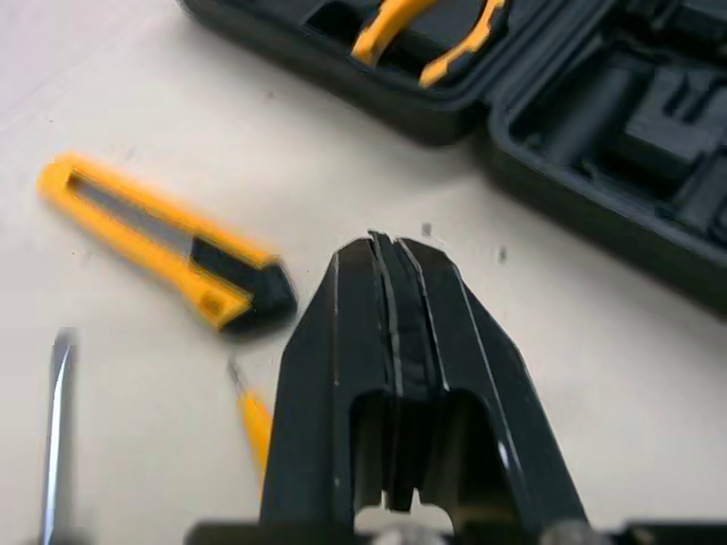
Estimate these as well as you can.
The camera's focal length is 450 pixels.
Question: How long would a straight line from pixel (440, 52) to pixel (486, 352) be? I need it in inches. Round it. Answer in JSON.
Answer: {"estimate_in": 7}

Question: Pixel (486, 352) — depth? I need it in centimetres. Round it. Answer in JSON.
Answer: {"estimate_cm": 6}

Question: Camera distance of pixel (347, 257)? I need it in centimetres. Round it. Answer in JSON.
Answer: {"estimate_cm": 8}

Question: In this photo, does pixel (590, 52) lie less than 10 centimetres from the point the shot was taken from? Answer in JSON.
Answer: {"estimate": false}

